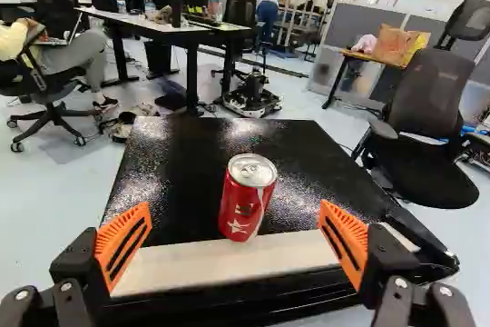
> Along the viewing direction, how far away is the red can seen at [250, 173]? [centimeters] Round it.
~23 cm
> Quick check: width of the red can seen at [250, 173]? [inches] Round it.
~2 in
